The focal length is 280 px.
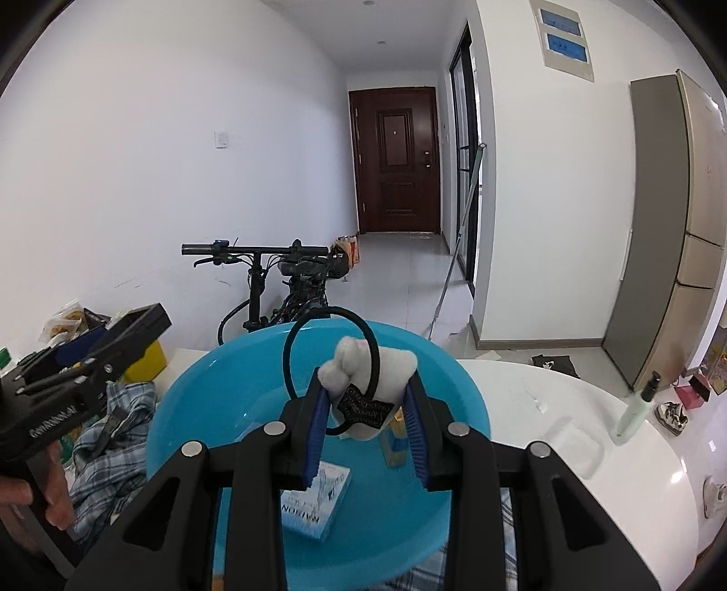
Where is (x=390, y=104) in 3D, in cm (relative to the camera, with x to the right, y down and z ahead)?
(39.4, -273.7, 312.0)

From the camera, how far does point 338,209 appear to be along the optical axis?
2994mm

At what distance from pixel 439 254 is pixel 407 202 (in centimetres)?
112.4

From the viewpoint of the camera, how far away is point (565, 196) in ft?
3.488

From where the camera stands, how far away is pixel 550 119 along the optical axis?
2.943 feet

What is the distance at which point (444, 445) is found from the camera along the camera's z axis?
0.230ft

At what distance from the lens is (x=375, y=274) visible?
274.0 centimetres

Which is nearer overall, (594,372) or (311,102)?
(594,372)

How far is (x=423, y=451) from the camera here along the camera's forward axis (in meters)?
0.071

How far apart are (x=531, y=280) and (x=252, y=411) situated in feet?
4.864

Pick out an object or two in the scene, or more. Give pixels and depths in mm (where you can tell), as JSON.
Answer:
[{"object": "white table", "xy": [568, 409], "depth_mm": 304}, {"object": "plaid cloth", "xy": [114, 437]}, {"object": "white plush charm", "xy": [364, 378], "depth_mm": 109}, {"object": "light blue box", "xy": [318, 505], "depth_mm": 215}, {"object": "pump bottle", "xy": [636, 409]}]

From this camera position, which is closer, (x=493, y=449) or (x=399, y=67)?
(x=493, y=449)

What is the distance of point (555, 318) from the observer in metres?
1.394

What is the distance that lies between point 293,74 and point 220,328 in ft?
6.450

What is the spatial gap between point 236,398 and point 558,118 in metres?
1.623

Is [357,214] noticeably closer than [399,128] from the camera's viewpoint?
No

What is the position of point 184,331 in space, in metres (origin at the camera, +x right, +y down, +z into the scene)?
(-0.703, 0.108, 0.942)

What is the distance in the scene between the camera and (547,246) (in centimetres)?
121.6
